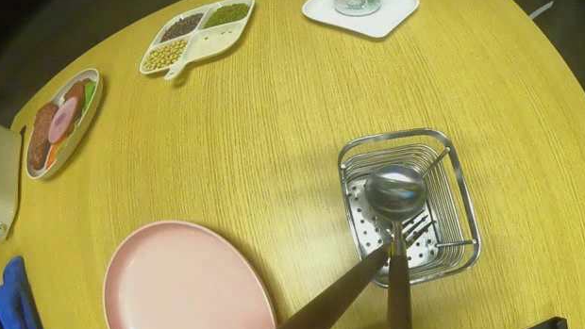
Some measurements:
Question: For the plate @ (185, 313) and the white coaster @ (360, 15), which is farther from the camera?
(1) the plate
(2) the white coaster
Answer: (2)

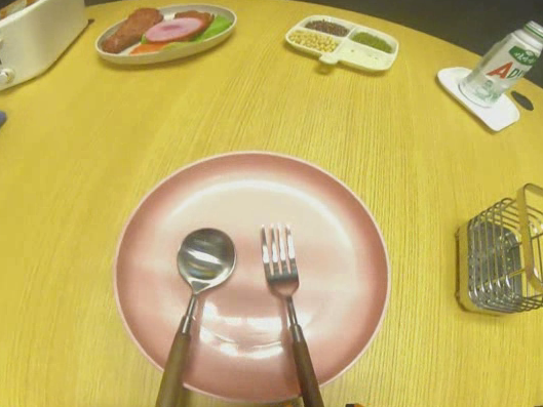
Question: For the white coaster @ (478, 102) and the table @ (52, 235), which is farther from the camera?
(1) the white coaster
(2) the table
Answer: (1)

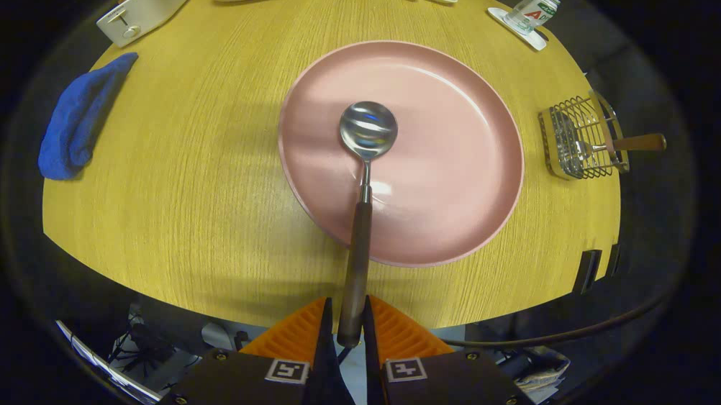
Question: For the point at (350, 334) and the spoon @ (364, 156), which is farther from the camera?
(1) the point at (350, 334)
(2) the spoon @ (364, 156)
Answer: (2)

